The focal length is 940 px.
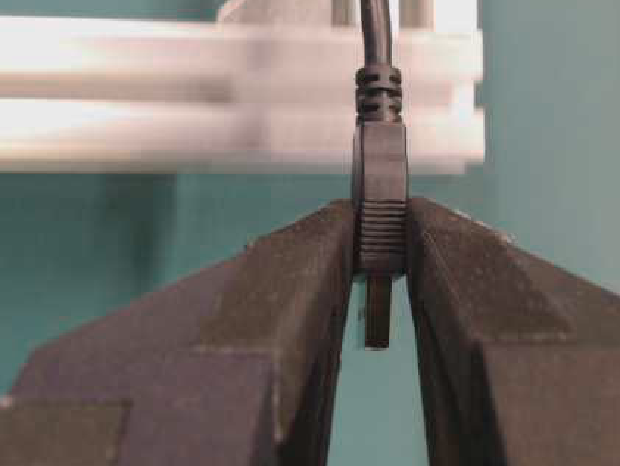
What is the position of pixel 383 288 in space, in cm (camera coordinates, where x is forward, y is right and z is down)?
(16.1, 1.3, 0.9)

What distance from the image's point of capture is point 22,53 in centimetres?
20.1

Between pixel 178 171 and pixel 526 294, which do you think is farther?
pixel 178 171

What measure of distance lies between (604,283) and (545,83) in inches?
2.13

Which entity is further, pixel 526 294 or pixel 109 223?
pixel 109 223

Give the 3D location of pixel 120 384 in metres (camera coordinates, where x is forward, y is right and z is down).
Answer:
(0.076, -0.015, 0.012)

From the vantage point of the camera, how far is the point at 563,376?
7.5cm

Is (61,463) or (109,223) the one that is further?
(109,223)

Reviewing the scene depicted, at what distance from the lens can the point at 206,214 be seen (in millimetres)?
231

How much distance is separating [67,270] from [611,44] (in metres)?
0.151

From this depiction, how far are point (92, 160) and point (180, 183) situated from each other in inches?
1.21

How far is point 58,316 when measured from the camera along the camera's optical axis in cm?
22.7

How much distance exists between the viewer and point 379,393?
0.232 meters

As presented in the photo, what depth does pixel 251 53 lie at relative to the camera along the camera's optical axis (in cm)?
20.3

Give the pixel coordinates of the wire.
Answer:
[380,160]

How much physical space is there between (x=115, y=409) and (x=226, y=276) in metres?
0.034

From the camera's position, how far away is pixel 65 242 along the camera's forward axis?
0.228 m

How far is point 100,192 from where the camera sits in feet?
0.752
